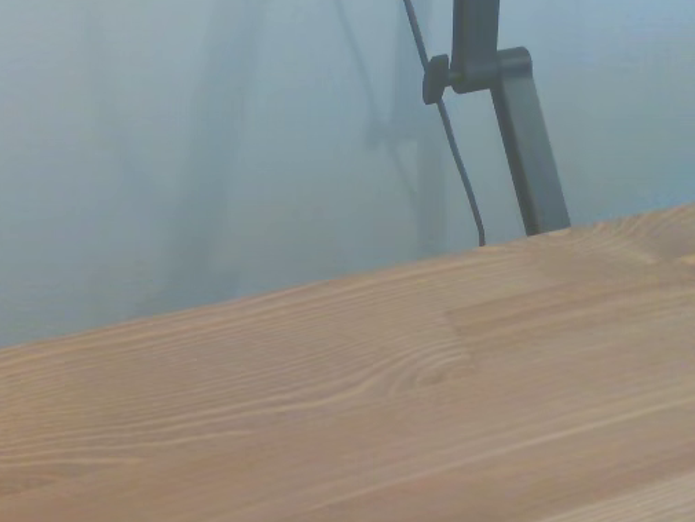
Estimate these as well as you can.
Distance of the surface at (200,521) from the lens? (in mm) 352 millimetres.
Distance of the surface at (569,35) from the lens? (in mm) 790 millimetres.
Distance of the surface at (191,276) from the lens? (in mm) 801 millimetres.
Distance of the surface at (240,391) from the lens? (in mm) 403 millimetres.
Distance of the surface at (603,265) from the lens? (in mm) 489 millimetres.
Distance of the surface at (490,413) from the lens? (in mm) 403 millimetres.
